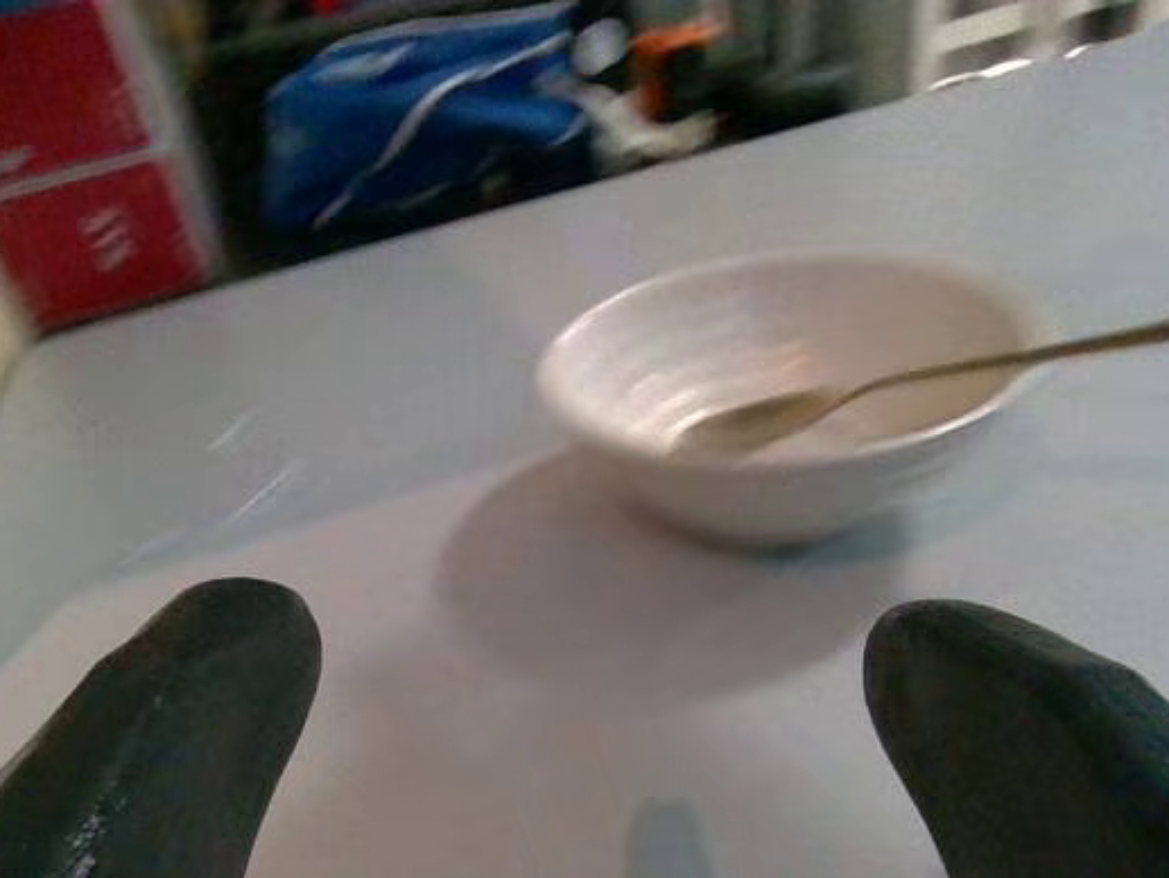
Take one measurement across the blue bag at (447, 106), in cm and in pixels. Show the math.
True size ≈ 26.9 cm
Endpoints: (269, 144), (568, 82)
Size in pixels = √((568 − 269)² + (144 − 82)²) = 305 px
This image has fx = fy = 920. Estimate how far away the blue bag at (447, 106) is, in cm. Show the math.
Depth = focal length × true size / size in pixels = 920 × 26.9 / 305 = 81.1 cm
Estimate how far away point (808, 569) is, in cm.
30.2
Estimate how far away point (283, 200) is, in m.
0.82
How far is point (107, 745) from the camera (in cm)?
6.5
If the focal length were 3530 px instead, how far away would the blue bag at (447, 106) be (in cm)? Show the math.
Depth = focal length × true size / size in pixels = 3530 × 26.9 / 305 = 311.3 cm
